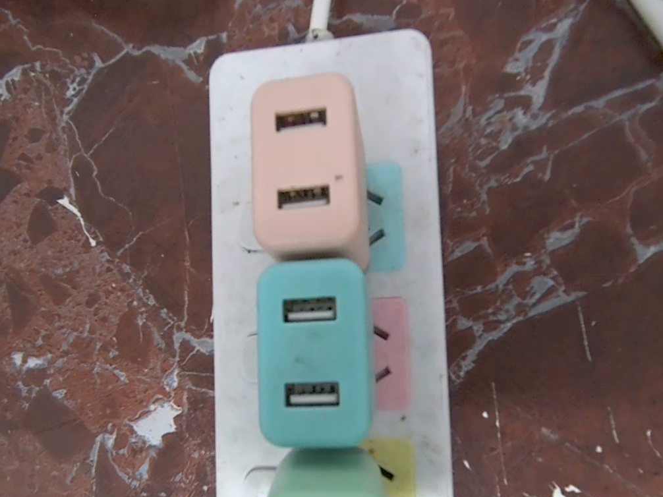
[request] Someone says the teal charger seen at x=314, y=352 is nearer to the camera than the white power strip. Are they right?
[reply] Yes
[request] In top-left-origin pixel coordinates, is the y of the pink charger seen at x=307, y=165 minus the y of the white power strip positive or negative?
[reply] Negative
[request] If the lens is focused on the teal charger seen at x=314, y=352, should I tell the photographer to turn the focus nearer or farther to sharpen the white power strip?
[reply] Farther
